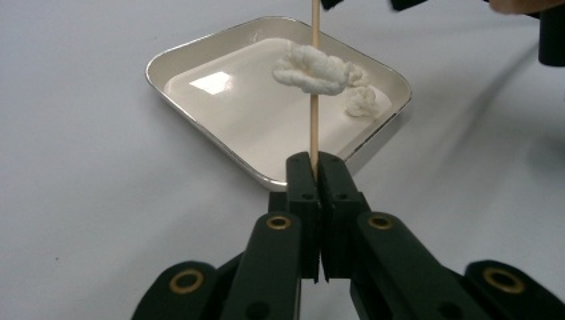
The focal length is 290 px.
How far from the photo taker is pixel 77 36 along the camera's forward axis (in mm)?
242

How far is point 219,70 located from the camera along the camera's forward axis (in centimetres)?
23.0

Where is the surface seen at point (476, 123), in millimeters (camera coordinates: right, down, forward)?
(152, -29, 226)

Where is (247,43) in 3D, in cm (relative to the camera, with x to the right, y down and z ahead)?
(-3.1, -10.3, 25.5)

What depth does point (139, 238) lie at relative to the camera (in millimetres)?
138

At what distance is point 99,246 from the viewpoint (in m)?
0.133

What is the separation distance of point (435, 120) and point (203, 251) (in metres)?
0.192

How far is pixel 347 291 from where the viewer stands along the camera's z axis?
5.24 inches

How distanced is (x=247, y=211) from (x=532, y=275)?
0.151m

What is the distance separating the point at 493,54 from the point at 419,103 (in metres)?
0.153

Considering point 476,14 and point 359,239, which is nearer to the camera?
point 359,239

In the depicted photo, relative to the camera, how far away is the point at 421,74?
0.873 feet

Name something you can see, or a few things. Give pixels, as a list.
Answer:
- thin wooden skewer (315, 116)

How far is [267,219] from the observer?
73mm

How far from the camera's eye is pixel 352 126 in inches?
8.04

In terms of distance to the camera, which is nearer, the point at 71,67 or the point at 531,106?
the point at 71,67

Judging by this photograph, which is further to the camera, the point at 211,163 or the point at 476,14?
the point at 476,14

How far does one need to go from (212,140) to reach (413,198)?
12.3 centimetres
